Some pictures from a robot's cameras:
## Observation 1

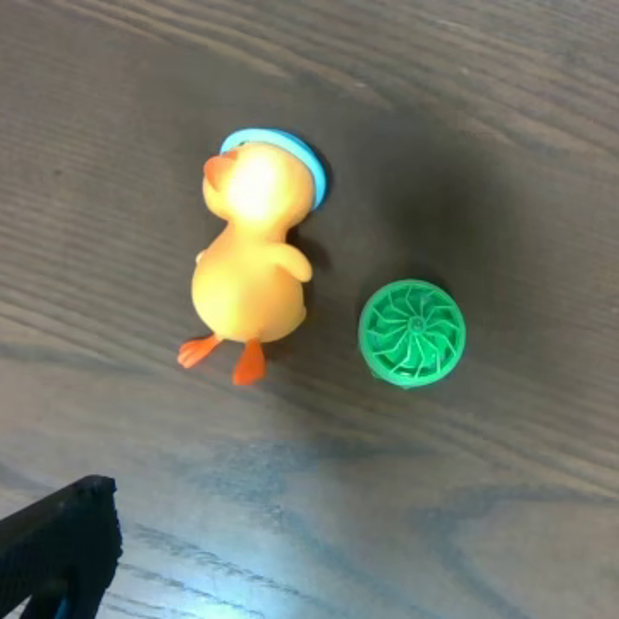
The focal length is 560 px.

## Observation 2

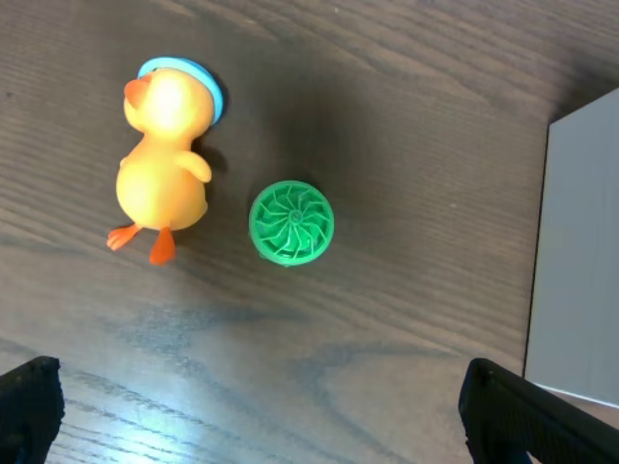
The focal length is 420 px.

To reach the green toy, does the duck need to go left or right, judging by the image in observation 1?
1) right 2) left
1
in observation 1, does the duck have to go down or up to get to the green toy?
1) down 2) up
1
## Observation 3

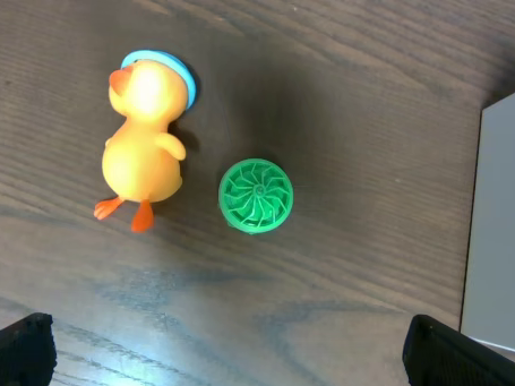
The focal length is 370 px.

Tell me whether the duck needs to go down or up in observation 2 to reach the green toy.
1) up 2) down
2
